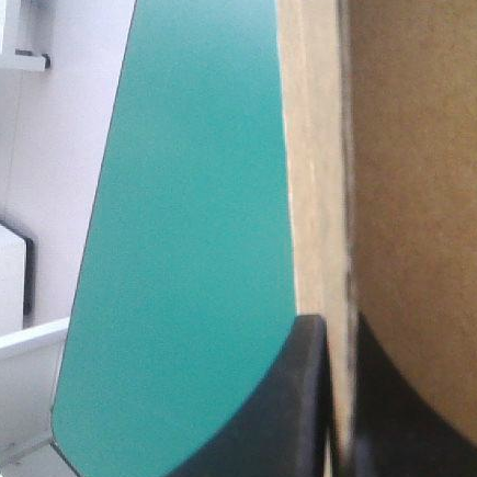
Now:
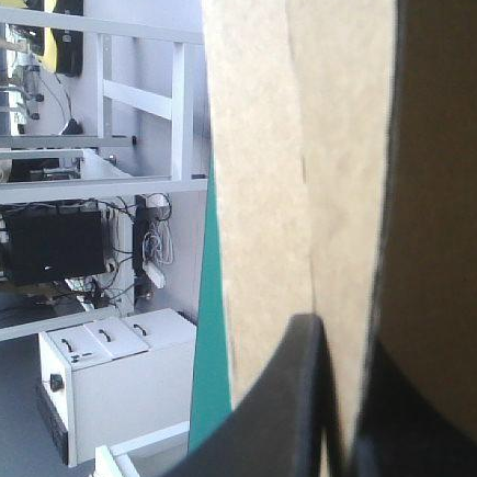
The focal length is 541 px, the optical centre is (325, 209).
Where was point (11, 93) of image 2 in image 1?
out of view
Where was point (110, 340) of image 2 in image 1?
out of view
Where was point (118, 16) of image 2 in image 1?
out of view
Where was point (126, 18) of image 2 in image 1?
out of view
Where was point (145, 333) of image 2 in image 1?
out of view
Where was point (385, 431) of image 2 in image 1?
on the gripper
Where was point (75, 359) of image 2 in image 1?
out of view
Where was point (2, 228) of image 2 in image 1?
out of view
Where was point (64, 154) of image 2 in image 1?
out of view
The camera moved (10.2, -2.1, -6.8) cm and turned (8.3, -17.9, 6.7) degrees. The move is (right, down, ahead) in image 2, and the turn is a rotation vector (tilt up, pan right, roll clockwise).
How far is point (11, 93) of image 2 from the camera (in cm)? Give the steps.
In image 1: out of view, so can't triangulate
Estimated depth ≈ 467.8 cm
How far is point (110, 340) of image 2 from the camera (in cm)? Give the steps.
In image 1: out of view, so can't triangulate
Estimated depth ≈ 272.7 cm
